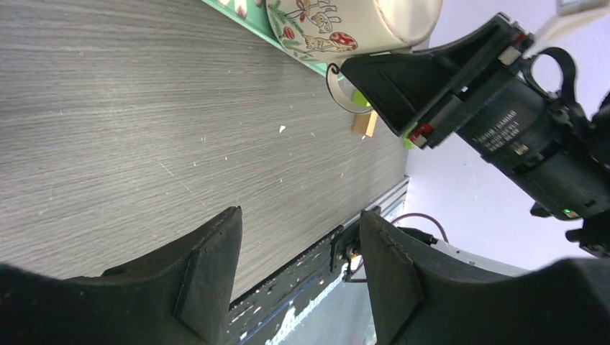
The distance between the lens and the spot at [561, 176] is 206mm.
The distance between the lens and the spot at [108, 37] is 188mm.
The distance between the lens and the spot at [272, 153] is 346mm.
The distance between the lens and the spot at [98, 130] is 197mm.
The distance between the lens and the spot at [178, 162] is 251mm.
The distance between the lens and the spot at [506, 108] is 207mm.
